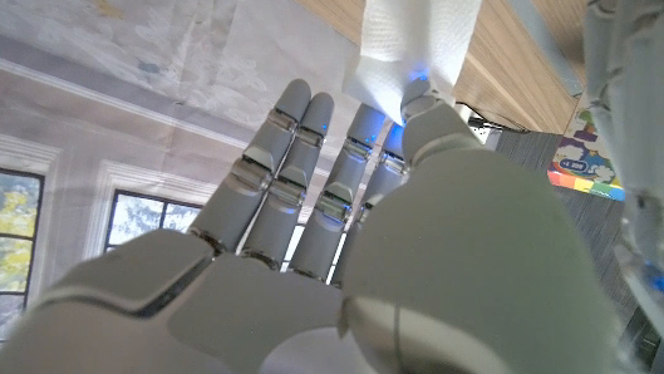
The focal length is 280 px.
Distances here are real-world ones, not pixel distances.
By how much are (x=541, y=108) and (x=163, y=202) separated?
2.023ft

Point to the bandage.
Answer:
[417,21]

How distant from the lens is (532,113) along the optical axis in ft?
1.778

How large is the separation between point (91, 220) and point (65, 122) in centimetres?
10.5

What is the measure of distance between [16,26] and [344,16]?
0.365 meters

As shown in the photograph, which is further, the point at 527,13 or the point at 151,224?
the point at 151,224

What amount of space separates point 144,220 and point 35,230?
104 mm

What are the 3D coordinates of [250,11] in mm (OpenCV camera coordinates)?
(-111, -215, 387)

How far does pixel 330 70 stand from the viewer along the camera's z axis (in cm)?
48.0

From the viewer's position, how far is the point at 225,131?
1.277 ft

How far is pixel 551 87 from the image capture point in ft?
1.385

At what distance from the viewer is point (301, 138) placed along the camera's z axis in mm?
126

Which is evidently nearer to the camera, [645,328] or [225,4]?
[225,4]

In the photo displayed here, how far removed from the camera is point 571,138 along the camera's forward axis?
0.938ft

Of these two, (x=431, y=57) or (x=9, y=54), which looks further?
(x=9, y=54)

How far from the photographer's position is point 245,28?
0.386 meters

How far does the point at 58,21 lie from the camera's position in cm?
27.9

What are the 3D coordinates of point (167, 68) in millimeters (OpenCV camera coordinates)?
(-199, -131, 339)
